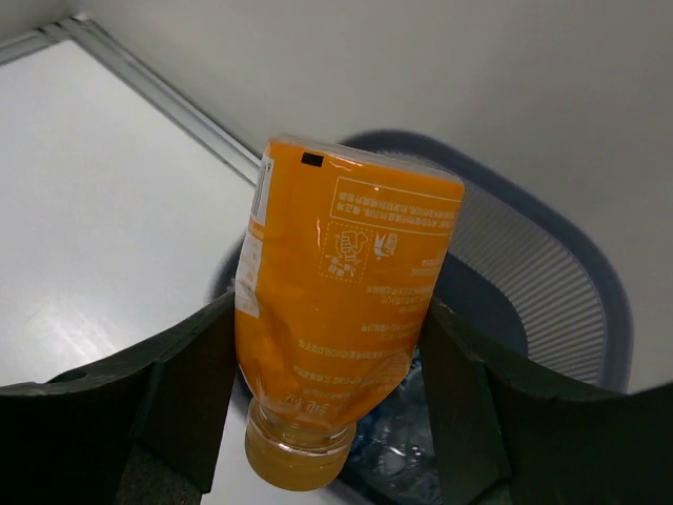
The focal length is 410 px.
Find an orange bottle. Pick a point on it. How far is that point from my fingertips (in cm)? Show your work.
Where the fingertips would meet: pixel (329, 302), depth ≈ 14.9 cm
Orange bottle: pixel (351, 226), depth ≈ 10.5 cm
Forward = object depth - fingertip depth = 10.5 - 14.9 = -4.4 cm
Right of the fingertips ≈ 0.7 cm
Down from the fingertips ≈ -2.5 cm
Total distance = √(forward² + right² + down²) = √((-4.4)² + 0.7² + (-2.5)²) = 5.1 cm
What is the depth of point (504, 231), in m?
0.342
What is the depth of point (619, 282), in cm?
28.7
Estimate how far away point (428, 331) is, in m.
0.124
